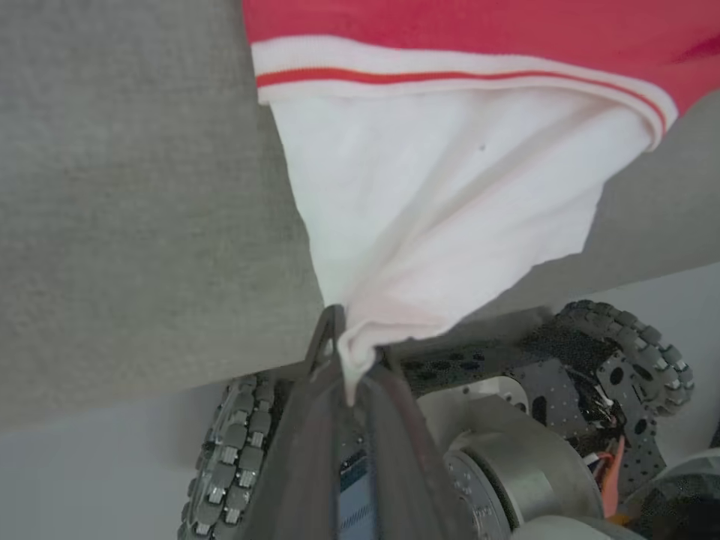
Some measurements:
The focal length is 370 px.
What is the Euclidean distance between the point at <100, 64> and the point at <127, 310>?
Options: 9 centimeters | 16 centimeters
=> 9 centimeters
camera distance: the point at <133, 180> less than the point at <607, 59>?
Options: No | Yes
=> Yes
So how far away from us is the point at <275, 282> in this picture?
Options: 68 centimeters | 8 centimeters | 16 centimeters | 33 centimeters
=> 16 centimeters
